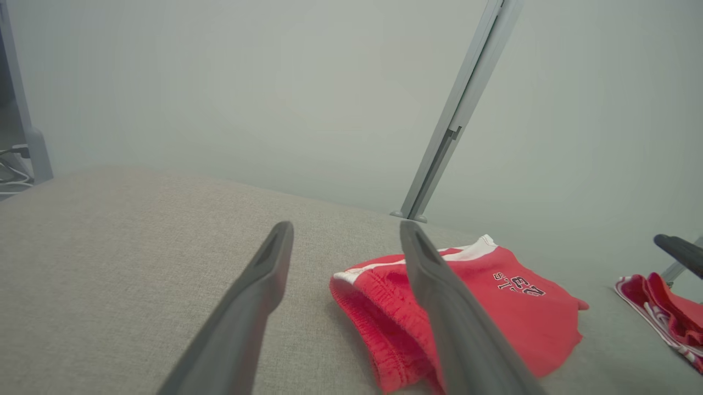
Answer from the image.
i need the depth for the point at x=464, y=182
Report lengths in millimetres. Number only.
736
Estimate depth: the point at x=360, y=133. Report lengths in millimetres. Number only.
651
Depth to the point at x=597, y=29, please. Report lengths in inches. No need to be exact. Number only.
22
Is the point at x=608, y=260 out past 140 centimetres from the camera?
nope
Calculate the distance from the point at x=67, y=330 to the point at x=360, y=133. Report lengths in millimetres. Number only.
590
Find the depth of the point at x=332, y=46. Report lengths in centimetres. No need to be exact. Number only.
55
